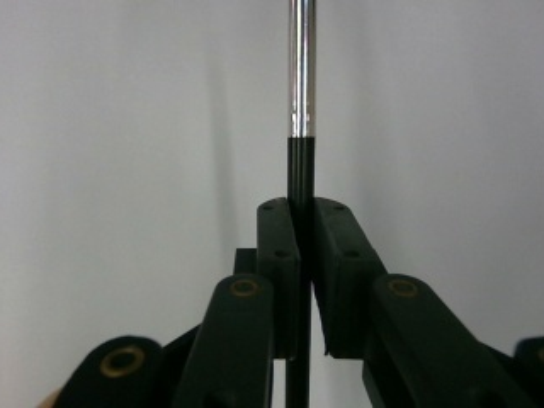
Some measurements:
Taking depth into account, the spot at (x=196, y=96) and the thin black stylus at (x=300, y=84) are 11.9 centimetres apart.
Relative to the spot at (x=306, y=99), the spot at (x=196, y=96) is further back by 10.4 centimetres.
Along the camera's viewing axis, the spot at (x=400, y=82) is 17.9 centimetres out.
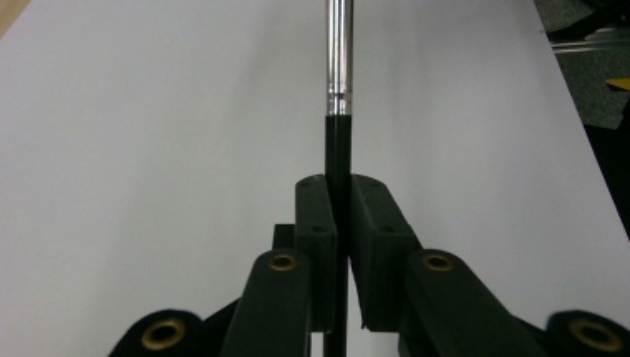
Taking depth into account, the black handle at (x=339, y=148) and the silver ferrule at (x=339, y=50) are 2.6 centimetres apart.
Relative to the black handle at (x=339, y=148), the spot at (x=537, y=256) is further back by 8.4 centimetres.
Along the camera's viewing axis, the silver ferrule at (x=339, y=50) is 9.5 centimetres out.
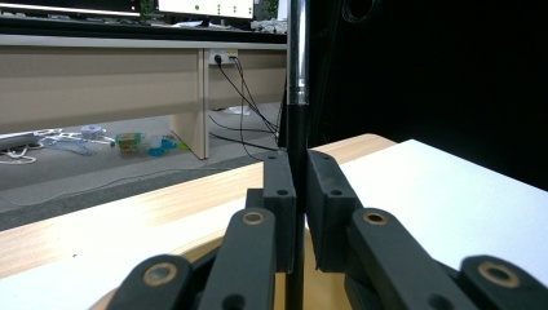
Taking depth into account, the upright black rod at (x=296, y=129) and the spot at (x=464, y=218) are 35.9 centimetres apart.
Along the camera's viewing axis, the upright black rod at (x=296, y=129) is 10.9 centimetres out.
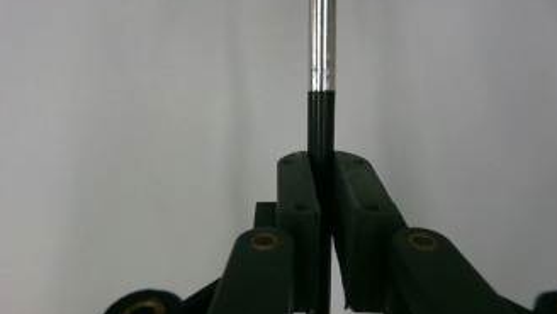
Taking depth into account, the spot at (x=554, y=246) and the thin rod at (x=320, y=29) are 13.9 centimetres apart.
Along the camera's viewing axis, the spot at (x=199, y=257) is 18.0 centimetres out.
